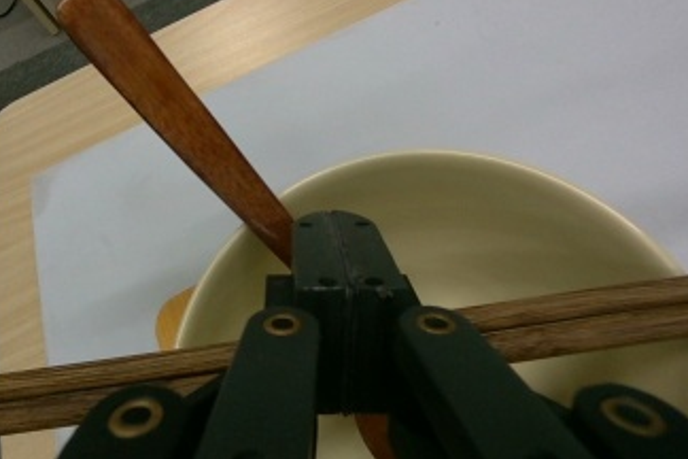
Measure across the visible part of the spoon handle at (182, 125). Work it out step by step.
True size ≈ 1.3 cm
Endpoints: (166, 141), (204, 107)
Size in pixels = √((204 − 166)² + (141 − 107)²) = 51 px
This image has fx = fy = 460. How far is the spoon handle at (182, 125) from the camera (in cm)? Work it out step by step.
Distance = focal length × true size / size in pixels = 460 × 1.3 / 51 = 11.7 cm
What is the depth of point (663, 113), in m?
0.186
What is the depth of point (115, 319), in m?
0.203
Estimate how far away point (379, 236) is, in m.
0.097
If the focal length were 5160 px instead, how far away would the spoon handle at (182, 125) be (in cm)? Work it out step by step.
Distance = focal length × true size / size in pixels = 5160 × 1.3 / 51 = 131.5 cm
